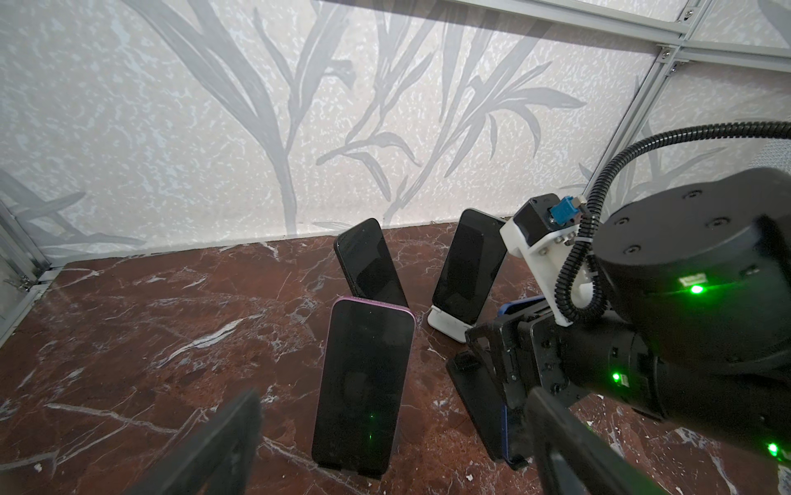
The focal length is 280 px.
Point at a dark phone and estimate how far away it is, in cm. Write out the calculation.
Position in the image: (476, 253)
Opposite edges: (454, 316), (490, 215)
Apparent size = √((490 − 454)² + (316 − 215)²) = 107 px
Real size ≈ 14.5 cm
Depth = focal length × real size ÷ apparent size = 280 × 14.5 ÷ 107 = 37.9 cm
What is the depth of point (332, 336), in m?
0.23
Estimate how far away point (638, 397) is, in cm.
16.3
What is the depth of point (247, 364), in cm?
34.3
